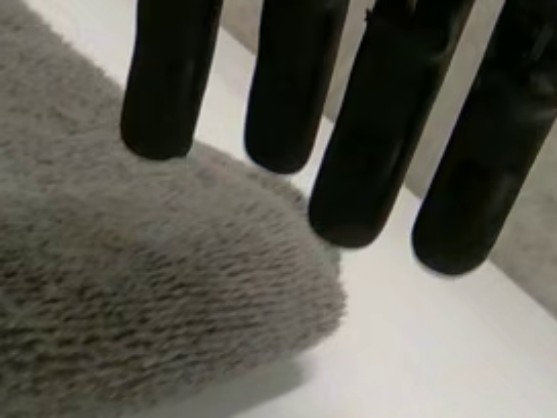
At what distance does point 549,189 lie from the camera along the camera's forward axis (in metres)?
0.633

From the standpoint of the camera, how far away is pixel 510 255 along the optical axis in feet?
2.114

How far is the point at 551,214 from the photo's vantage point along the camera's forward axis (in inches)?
24.87

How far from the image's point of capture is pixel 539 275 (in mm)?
635
